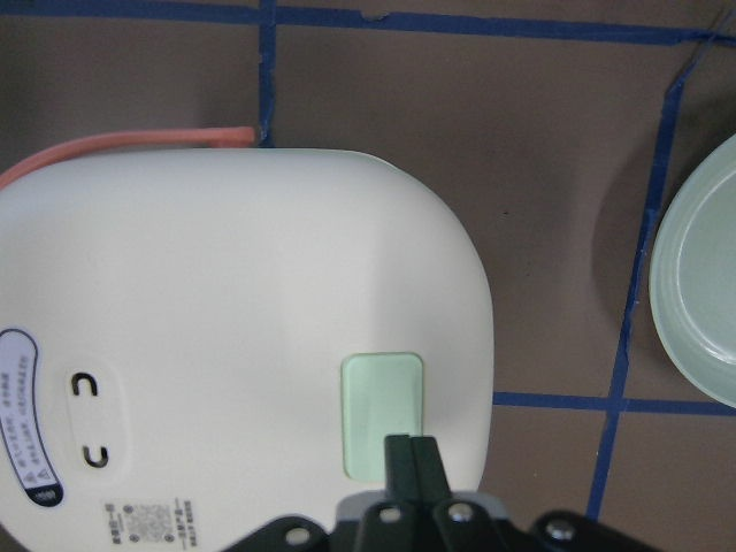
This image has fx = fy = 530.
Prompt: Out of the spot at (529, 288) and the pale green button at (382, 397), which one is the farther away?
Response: The spot at (529, 288)

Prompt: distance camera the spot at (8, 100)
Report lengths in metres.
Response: 0.322 m

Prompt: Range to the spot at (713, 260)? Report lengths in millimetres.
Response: 330 mm

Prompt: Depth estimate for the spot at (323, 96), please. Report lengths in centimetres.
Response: 31.7 cm

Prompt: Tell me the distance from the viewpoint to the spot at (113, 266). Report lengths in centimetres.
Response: 16.9 cm

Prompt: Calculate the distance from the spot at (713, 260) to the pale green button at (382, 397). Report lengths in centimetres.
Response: 26.2 cm

